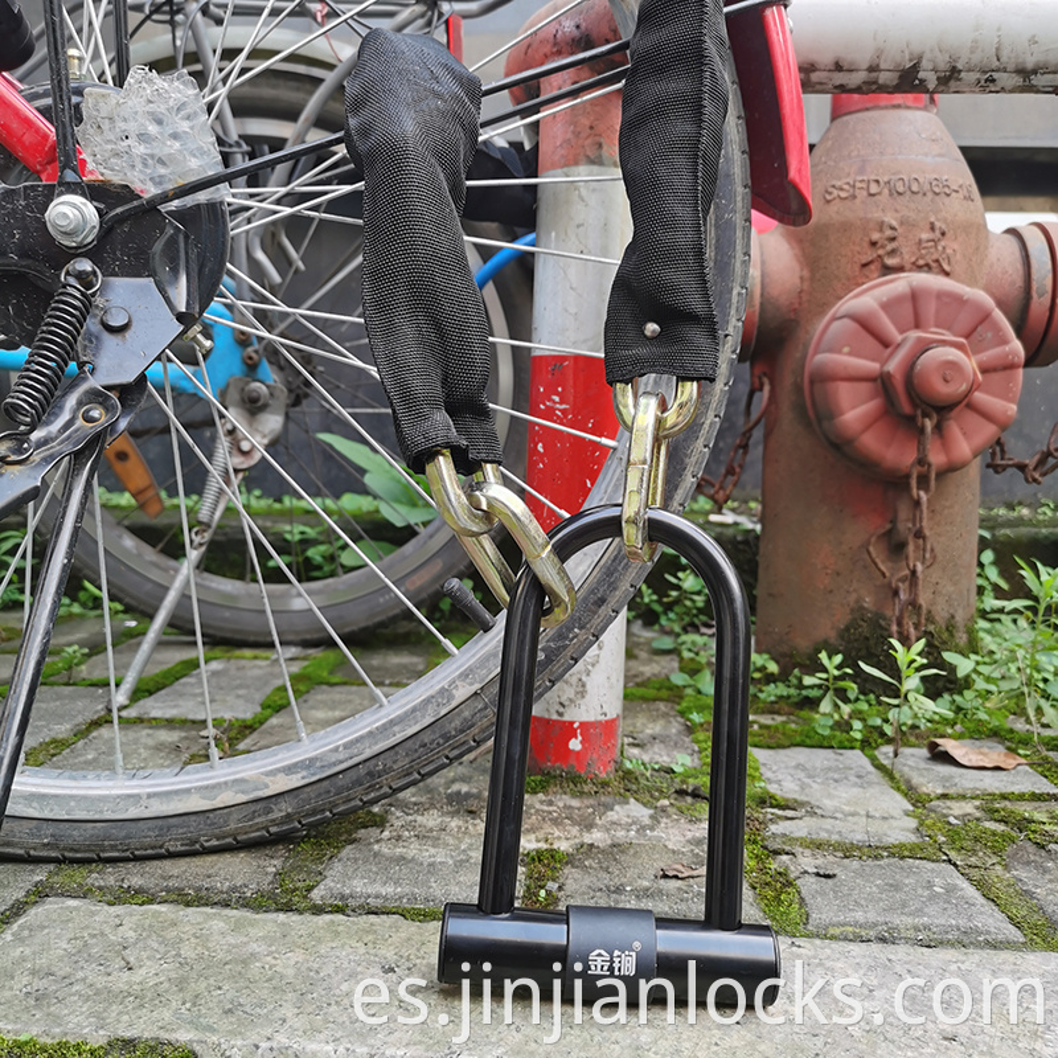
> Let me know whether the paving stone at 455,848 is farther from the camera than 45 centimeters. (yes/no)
yes
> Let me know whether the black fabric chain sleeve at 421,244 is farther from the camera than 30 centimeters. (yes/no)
yes
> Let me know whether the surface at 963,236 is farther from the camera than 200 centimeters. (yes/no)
no
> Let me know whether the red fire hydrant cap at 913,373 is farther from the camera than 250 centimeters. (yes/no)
no
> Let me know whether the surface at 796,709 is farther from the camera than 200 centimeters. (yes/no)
no
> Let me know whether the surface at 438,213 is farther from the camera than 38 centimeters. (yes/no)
yes
